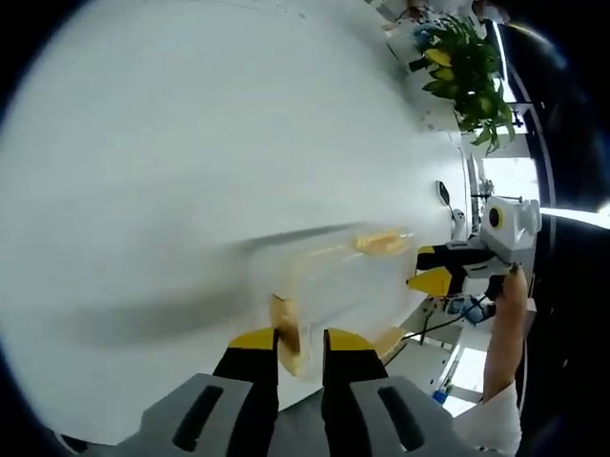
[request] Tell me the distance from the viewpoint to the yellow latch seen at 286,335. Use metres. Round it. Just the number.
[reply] 0.10
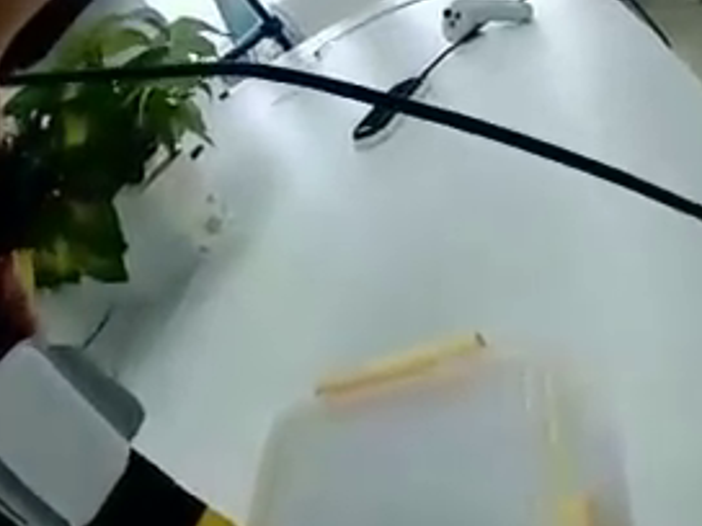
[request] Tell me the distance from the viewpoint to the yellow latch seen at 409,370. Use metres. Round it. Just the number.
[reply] 0.28
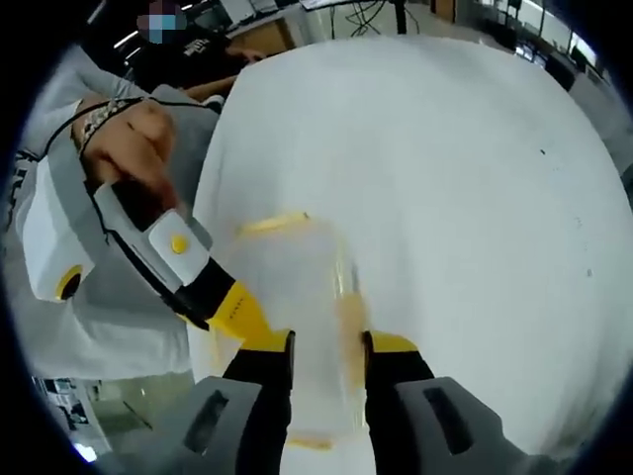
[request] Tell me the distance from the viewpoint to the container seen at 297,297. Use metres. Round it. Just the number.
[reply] 0.21
